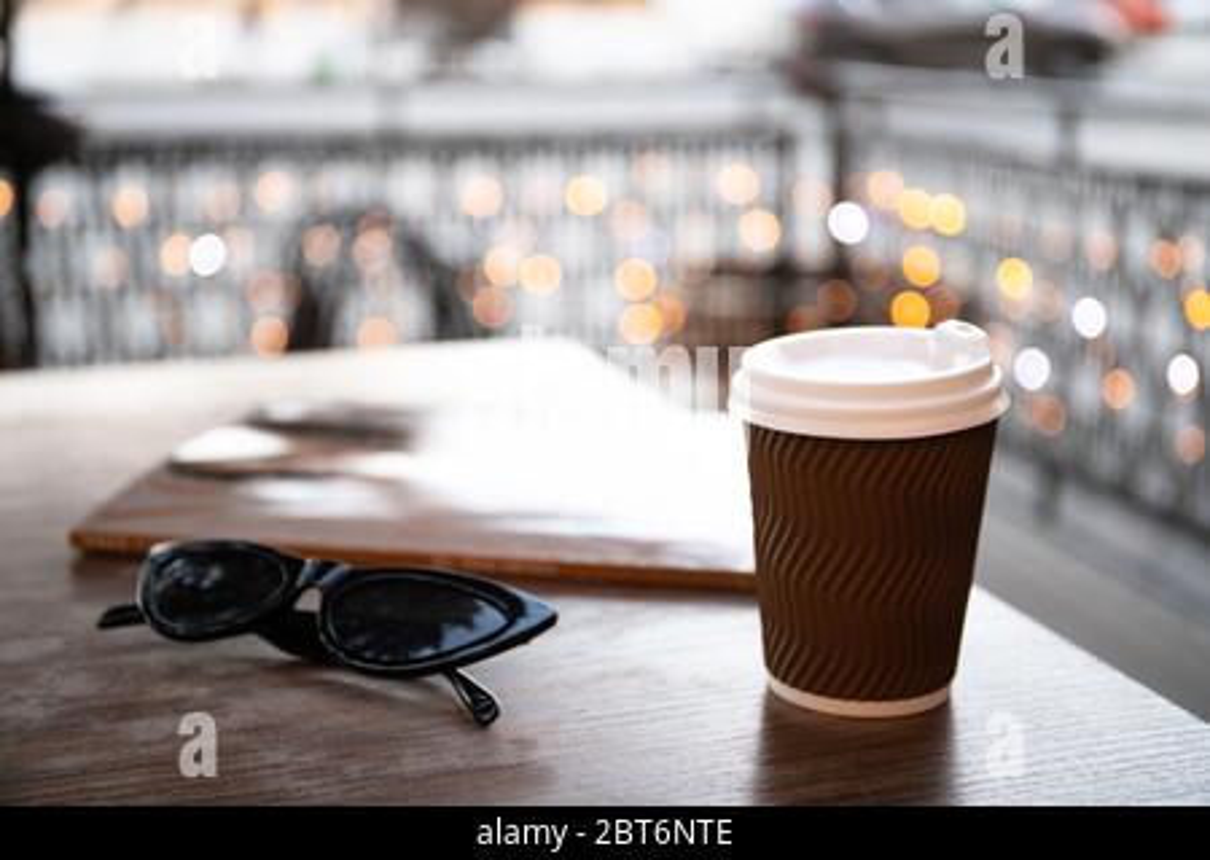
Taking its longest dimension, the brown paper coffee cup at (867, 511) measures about 11.8 centimeters.
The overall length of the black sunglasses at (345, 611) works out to 13.6 centimeters.
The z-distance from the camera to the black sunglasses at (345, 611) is 78.9 centimeters.
